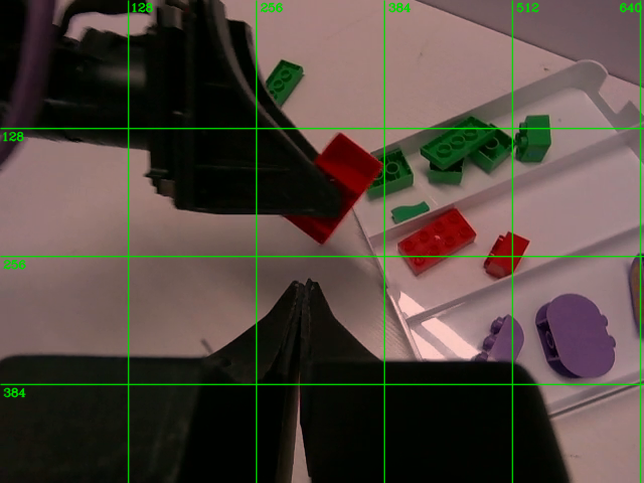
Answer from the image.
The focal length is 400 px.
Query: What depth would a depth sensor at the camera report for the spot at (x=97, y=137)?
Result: around 8.5 inches
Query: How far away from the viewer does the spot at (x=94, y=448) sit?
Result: around 1.2 inches
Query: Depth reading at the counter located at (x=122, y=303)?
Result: around 17.0 inches
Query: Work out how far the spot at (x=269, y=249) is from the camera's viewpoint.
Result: around 16.4 inches
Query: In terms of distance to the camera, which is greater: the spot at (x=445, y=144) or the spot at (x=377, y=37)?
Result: the spot at (x=377, y=37)
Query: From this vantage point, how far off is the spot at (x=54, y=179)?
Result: around 20.3 inches
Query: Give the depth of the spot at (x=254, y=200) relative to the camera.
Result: around 8.3 inches
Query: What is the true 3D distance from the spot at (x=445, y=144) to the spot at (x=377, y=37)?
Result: around 7.6 inches
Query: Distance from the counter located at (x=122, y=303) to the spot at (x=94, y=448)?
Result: around 17.9 inches
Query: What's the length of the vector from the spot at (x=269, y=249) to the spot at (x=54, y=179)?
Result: around 12.9 inches
